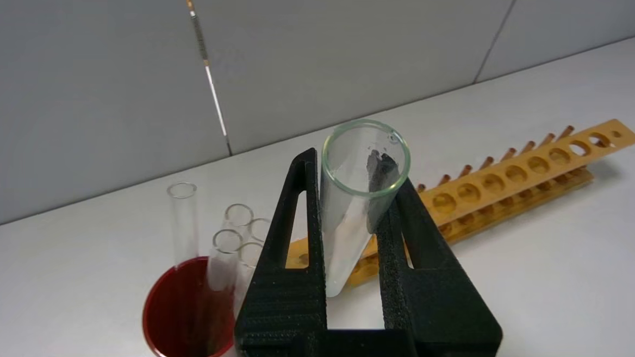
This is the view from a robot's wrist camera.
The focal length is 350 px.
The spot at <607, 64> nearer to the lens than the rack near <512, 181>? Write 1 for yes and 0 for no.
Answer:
0
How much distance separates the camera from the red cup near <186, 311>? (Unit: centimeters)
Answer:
29.8
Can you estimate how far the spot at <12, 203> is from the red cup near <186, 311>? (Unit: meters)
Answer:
0.258
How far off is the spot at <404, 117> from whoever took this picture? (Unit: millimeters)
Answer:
515
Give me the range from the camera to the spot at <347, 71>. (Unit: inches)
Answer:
17.1
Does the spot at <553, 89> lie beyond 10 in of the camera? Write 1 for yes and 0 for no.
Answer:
1
